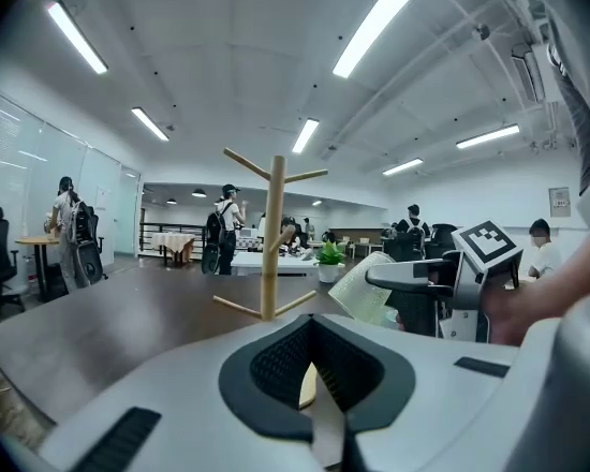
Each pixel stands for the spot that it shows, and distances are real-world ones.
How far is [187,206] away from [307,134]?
15.250 feet

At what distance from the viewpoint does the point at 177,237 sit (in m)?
3.04

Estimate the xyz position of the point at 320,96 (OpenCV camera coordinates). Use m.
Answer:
(0.438, -2.681, 2.515)

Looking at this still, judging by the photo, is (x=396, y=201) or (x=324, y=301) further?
(x=396, y=201)

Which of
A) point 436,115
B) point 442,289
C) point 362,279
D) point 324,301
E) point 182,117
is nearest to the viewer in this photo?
point 442,289

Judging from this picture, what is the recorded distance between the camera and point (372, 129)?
3.11 meters

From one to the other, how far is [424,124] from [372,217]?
3503mm

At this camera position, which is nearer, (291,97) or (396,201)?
(291,97)

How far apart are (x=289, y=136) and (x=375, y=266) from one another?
463.2cm

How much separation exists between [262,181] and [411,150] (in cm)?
416.3

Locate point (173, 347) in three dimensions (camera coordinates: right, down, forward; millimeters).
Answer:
(-249, 222, 249)

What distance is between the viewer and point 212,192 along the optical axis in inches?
200.51

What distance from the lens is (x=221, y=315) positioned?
410mm

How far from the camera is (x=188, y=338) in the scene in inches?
11.36

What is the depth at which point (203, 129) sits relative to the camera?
3567mm

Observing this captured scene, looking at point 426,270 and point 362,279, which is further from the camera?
point 362,279

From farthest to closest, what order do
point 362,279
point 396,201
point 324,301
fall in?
point 396,201
point 324,301
point 362,279

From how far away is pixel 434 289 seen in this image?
0.14 meters

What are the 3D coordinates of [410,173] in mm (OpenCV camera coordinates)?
(3746, -2087, 4400)

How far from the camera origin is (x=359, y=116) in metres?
2.72

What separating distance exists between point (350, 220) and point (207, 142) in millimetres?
5202

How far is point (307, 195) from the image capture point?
4.85m

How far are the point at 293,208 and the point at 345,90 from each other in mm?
3878
